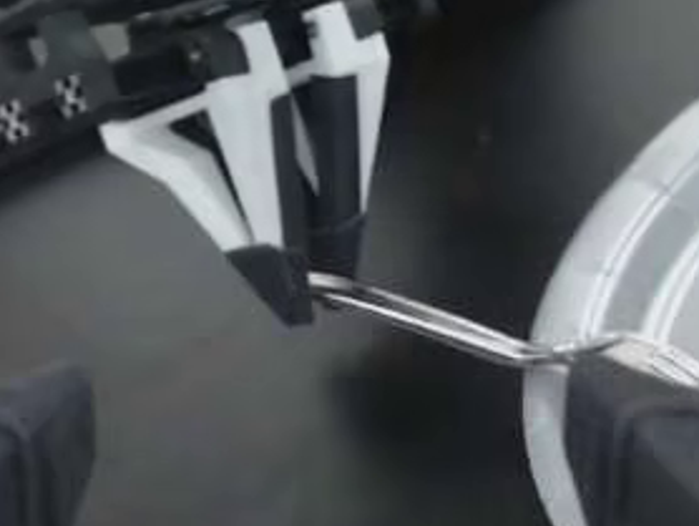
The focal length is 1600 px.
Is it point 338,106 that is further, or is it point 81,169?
point 81,169

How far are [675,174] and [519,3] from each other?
145mm

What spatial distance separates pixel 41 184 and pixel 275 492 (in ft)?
0.81

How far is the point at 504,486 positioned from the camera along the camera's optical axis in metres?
0.44

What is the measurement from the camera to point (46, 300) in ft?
1.98

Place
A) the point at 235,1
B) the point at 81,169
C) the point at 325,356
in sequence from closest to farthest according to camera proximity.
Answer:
the point at 235,1 < the point at 325,356 < the point at 81,169

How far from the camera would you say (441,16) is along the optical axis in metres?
0.63

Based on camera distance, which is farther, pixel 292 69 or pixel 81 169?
pixel 81 169

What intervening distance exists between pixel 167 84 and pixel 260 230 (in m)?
0.04

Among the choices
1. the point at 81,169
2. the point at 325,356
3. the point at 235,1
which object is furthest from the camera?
the point at 81,169

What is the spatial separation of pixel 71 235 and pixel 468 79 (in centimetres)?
16.7

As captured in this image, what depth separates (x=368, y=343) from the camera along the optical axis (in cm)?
50.5

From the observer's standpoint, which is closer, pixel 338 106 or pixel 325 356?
pixel 338 106

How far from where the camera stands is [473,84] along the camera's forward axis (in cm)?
58.6

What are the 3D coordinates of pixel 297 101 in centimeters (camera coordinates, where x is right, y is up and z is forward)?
(-1.4, 4.3, 44.0)

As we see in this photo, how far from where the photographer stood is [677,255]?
1.550ft

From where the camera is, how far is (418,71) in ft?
2.00

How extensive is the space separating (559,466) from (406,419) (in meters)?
0.07

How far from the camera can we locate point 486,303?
1.624 feet

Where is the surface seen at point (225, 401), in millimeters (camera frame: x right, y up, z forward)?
(-40, -45, 514)

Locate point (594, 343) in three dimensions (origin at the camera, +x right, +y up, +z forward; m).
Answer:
(0.068, -0.023, 0.452)

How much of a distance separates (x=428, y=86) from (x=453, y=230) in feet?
0.29

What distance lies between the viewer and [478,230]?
0.52 metres
